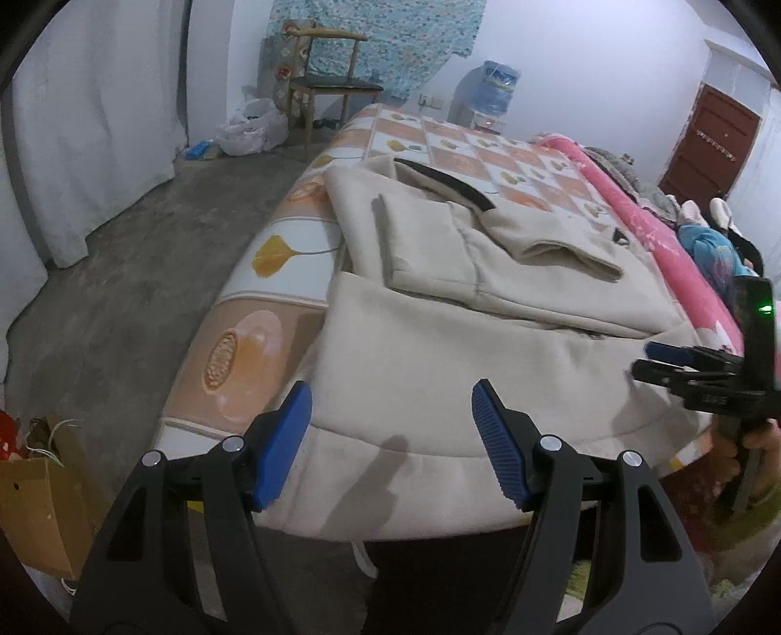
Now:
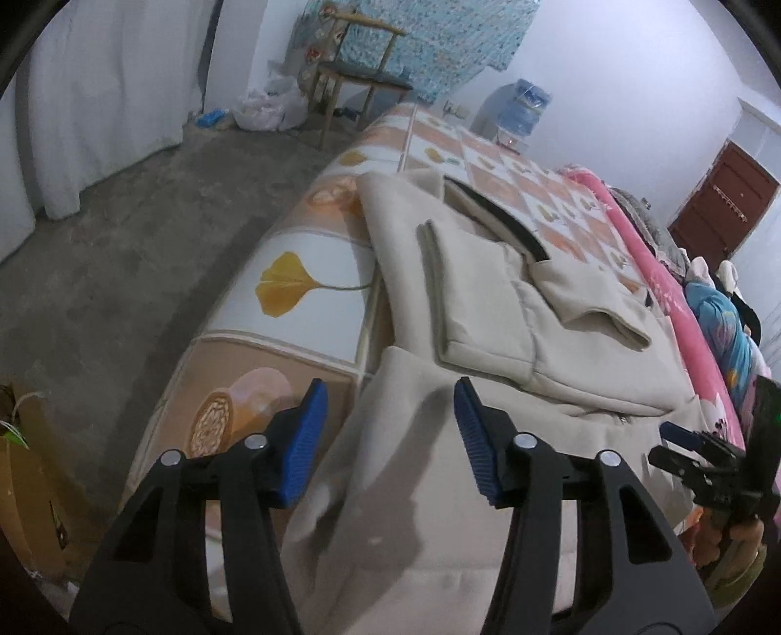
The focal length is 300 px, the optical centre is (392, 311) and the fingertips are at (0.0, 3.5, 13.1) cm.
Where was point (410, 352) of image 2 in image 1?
[358, 275]
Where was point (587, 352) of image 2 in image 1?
[545, 280]
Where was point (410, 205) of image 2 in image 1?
[365, 186]
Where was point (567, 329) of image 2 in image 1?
[523, 264]
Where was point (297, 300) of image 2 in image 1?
[282, 264]
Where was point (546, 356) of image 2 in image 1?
[490, 279]
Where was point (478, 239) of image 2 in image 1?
[425, 201]
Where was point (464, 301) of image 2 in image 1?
[407, 243]
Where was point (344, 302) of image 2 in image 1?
[318, 261]
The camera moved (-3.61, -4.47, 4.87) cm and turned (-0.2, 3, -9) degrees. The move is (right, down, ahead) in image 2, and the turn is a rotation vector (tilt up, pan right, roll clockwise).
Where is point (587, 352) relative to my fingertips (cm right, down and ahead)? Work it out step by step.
Same point in image 1: (545, 280)
Lens distortion: too large to triangulate
Depth by eye ≈ 23.3 cm
Right of the camera ≈ 18.1 cm
Down from the camera ≈ 3.8 cm
From the fingertips = (right, down, depth) - fingertips = (18.1, 3.8, 23.3) - (0.0, 3.5, 13.1) = (18.1, 0.3, 10.2) cm
Between the fingers? no
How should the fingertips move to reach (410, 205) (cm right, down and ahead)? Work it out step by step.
Same point in image 1: (365, 186)
Lens distortion: small
Without the rotation = (365, 186) rotated by (0.2, -3, 9) degrees = (369, 180)
Shift in x = 369 - 410 = -41 px
Pixels from centre = 369 - 392 = -23 px
Depth = (focal length * move right - pixels from centre * move ahead) / shift = (300 * (-3.61) - (-23) * 4.87) / (-41) = (-1083 - (-112.01)) / (-41) = -970.99 / (-41) = 23.7 cm
Right of the camera ≈ 1.5 cm
Down from the camera ≈ -8.6 cm
From the fingertips = (right, down, depth) - fingertips = (1.5, -8.6, 23.7) - (0.0, 3.5, 13.1) = (1.5, -12.1, 10.6) cm
Between the fingers? no
